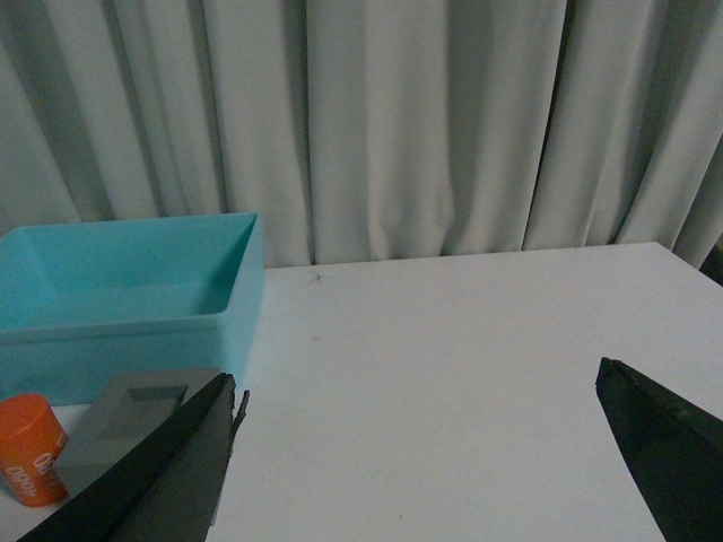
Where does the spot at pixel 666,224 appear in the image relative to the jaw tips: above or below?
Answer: The spot at pixel 666,224 appears above the jaw tips in the image.
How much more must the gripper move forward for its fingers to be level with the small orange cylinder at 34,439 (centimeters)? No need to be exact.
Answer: The small orange cylinder at 34,439 lies ahead of the gripper tips, along the gripper axis, by 15 cm.
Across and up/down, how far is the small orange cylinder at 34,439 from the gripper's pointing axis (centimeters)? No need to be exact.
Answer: To line the gripper up with the small orange cylinder at 34,439 in its own frame, it should move 25 cm left and 20 cm down.
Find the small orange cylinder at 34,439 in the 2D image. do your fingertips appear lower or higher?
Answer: The fingertips are higher in the 2D image.
